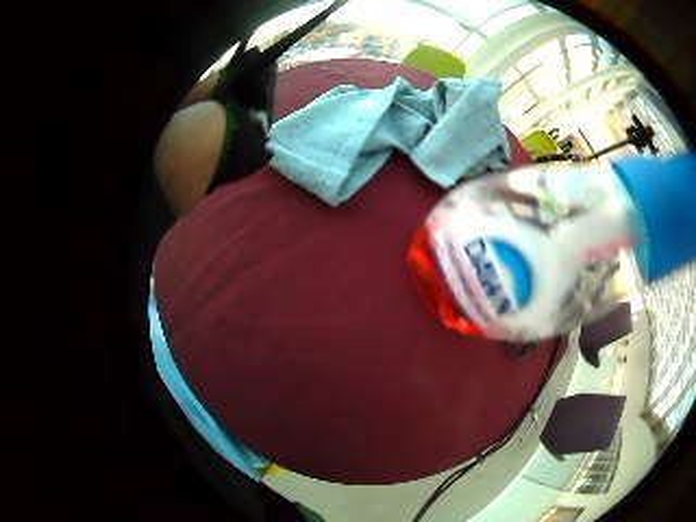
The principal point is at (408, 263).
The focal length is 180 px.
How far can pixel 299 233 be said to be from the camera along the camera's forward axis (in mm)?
127

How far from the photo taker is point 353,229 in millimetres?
150

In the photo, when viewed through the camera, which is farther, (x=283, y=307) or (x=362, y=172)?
(x=362, y=172)

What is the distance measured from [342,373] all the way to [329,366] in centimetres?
1.2

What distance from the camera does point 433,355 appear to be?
5.93 inches

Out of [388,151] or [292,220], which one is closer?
[292,220]

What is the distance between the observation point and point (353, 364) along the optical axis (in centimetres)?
12.3

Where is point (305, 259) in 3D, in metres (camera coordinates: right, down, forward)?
(-0.082, -0.003, 0.128)

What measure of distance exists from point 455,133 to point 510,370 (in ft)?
1.033

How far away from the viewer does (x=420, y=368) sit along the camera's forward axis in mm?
143

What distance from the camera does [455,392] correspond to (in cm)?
15.1

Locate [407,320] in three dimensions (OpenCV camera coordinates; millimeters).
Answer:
(0, 50, 148)

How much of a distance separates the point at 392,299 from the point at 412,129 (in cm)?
19.9

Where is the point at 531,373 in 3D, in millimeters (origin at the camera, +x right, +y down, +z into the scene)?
(209, 185, 213)

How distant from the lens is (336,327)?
125 millimetres

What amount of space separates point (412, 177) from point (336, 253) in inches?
4.99

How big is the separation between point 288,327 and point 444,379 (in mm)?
149

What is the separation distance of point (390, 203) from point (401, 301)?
3.76 inches

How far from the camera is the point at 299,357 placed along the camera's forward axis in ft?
0.351

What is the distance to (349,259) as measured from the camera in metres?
0.141
